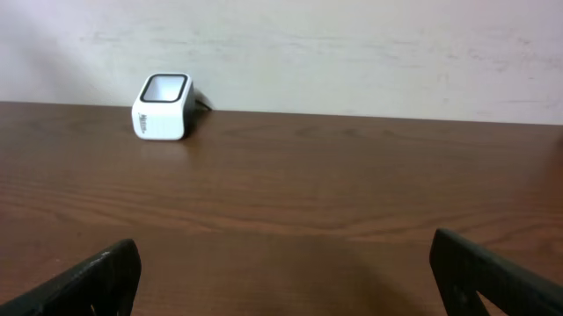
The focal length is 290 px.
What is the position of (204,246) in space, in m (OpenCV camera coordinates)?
(-0.078, 0.094, 0.299)

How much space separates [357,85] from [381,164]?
0.191 meters

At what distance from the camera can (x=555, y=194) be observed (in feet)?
1.244

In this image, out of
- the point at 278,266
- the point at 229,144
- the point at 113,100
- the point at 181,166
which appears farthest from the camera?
the point at 113,100

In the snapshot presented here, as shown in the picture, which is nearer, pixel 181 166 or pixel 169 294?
pixel 169 294

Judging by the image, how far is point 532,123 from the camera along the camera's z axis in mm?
565

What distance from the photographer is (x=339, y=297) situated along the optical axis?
0.252 metres

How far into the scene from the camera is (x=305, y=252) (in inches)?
11.58

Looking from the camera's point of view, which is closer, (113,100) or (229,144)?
(229,144)

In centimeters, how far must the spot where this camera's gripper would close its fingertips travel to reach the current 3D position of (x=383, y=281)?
21.4

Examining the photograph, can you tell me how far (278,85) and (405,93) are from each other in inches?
9.77

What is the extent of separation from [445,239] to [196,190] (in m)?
0.333

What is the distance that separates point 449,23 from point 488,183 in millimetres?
283

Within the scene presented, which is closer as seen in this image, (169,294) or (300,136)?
(169,294)

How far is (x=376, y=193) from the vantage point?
376 mm

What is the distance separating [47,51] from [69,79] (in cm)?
6.2

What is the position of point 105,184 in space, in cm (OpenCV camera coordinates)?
(-23.6, 3.8, 38.4)

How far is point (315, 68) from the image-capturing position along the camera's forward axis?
544 millimetres

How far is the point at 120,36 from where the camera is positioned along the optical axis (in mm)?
543

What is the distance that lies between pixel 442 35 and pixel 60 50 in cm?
72.8

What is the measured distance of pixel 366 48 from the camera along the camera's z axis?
519 mm

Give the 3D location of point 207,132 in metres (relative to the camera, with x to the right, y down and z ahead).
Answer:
(-0.130, -0.043, 0.517)

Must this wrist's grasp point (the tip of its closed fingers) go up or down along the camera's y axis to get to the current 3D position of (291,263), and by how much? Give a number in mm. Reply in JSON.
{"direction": "down", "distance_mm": 71}

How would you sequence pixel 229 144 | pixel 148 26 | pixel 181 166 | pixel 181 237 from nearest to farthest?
1. pixel 181 237
2. pixel 181 166
3. pixel 229 144
4. pixel 148 26

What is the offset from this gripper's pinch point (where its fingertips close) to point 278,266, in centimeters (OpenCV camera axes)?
(0.0, 7.3, 18.4)

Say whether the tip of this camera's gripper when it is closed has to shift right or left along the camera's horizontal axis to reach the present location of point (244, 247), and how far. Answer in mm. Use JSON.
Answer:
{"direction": "left", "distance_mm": 35}

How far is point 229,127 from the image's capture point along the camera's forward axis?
536 millimetres
